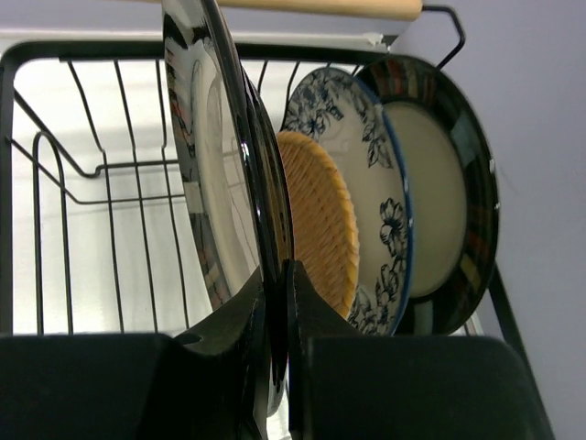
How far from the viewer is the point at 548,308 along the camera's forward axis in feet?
1.290

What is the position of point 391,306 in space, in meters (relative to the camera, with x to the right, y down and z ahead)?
(0.062, 0.054, 0.232)

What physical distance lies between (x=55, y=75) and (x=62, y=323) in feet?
0.864

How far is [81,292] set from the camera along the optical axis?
1.069 feet

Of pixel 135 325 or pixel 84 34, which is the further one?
pixel 84 34

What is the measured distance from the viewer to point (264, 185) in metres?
0.113

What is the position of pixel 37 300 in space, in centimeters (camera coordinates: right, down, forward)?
(-21.8, 6.6, 30.4)

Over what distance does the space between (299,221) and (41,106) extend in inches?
11.84

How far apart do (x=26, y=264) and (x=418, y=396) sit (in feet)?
1.258

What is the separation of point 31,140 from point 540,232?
0.537 meters

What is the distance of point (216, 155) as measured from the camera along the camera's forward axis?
0.204 m

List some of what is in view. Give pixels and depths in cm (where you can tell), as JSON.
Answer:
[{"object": "blue floral plate", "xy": [375, 183], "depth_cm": 24.2}, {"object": "dark striped-rimmed plate", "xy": [229, 137]}, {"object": "woven orange-tan plate", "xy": [320, 229], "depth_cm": 27.2}]

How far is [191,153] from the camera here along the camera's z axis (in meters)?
0.216

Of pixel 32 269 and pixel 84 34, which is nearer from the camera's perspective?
pixel 32 269

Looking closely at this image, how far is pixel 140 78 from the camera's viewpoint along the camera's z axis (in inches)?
16.24

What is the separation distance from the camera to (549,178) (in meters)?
0.370

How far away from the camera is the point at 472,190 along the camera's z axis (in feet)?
0.748

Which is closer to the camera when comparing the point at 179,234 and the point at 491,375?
the point at 491,375
